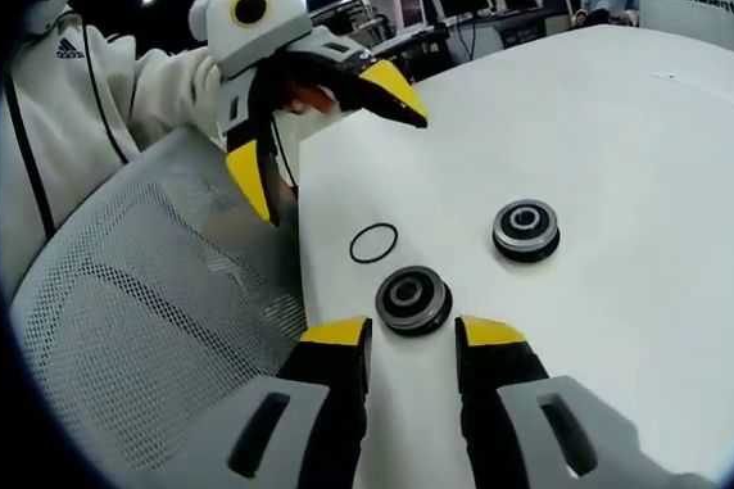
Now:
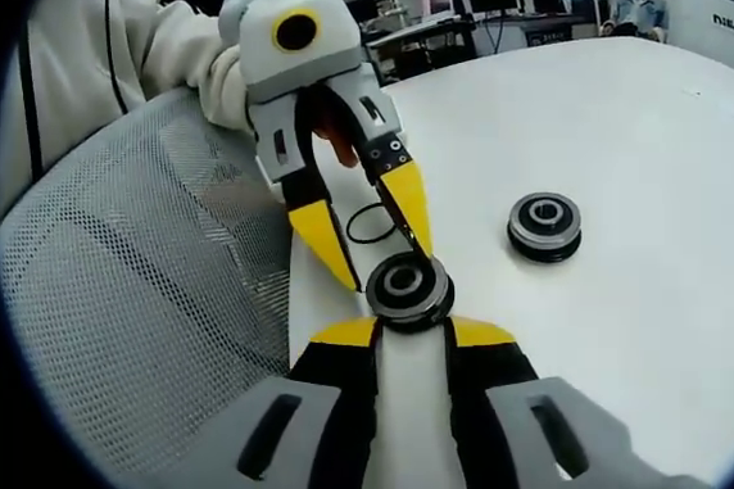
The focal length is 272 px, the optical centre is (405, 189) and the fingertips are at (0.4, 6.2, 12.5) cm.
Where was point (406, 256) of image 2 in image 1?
[408, 270]
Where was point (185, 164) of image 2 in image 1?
[185, 203]
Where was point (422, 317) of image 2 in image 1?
[425, 322]
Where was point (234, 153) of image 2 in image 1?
[225, 184]
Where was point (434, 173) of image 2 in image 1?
[421, 189]
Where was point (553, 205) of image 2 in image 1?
[531, 212]
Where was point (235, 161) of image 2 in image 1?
[227, 191]
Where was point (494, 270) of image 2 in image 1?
[484, 273]
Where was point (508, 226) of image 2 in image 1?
[493, 234]
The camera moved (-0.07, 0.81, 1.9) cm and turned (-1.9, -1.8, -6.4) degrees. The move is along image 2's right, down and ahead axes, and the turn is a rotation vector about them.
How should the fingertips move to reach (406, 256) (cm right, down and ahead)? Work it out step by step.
In image 1: (408, 270)
Lens distortion: small
Corrected for the turn = (408, 270) rotated by (1.9, 1.8, 6.4) degrees = (408, 261)
Shift in y = 261 - 256 = 5 px, too small to triangulate
Depth: about 14.0 cm
Right of the camera = (x - centre x) * depth / focal length = (406 - 405) * 14.0 / 272 = 0.1 cm
Down from the camera = (y - centre y) * depth / focal length = (256 - 189) * 14.0 / 272 = 3.4 cm
From the fingertips = (right, down, depth) - fingertips = (0.1, 3.4, 14.0) - (0.4, 6.2, 12.5) = (-0.3, -2.8, 1.5) cm
Between the fingers? no
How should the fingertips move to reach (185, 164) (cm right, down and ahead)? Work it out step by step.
In image 1: (185, 203)
Lens distortion: too large to triangulate
Depth: about 18.3 cm
Right of the camera: about -19.6 cm
Down from the camera: about -2.2 cm
From the fingertips = (right, down, depth) - fingertips = (-19.6, -2.2, 18.3) - (0.4, 6.2, 12.5) = (-20.0, -8.4, 5.8) cm
Between the fingers? no
